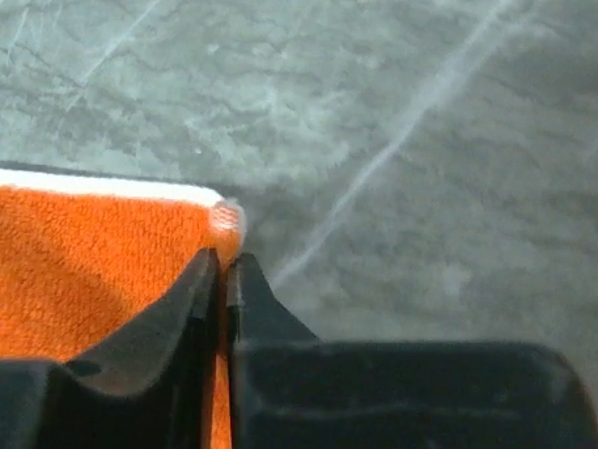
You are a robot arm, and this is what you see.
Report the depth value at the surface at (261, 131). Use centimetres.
It's roughly 15 cm from the lens.
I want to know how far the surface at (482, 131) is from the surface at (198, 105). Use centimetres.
Looks like 8 cm.
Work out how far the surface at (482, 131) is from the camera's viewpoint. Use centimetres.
The surface at (482, 131) sits about 15 cm away.
